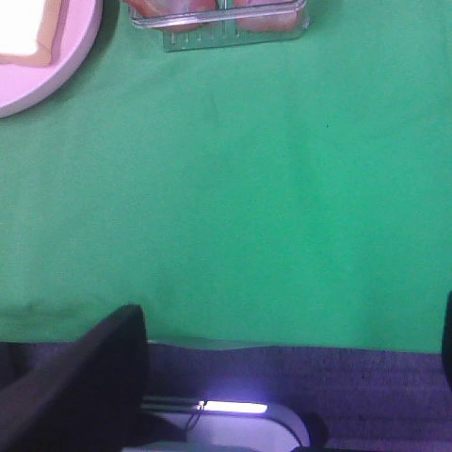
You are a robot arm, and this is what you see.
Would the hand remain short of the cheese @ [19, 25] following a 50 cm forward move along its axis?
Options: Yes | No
No
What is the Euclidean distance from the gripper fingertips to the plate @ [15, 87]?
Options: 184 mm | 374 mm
374 mm
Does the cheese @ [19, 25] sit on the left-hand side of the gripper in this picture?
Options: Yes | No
Yes
